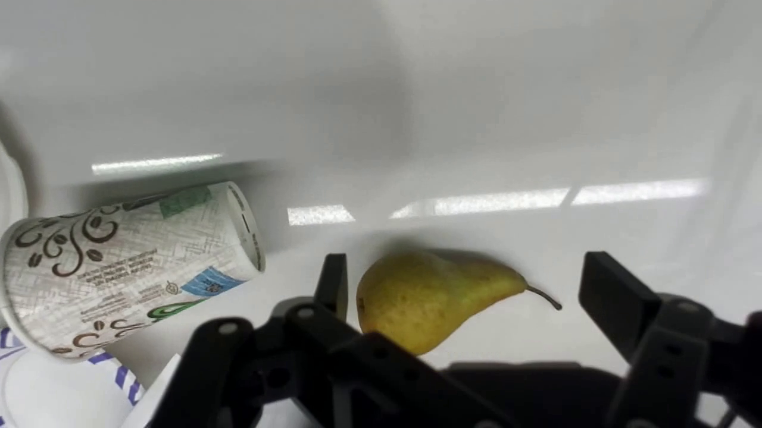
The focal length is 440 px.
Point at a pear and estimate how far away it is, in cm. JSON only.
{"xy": [416, 298], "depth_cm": 25.3}
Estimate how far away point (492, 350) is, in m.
0.329
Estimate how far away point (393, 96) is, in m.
0.282
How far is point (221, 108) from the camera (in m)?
0.280
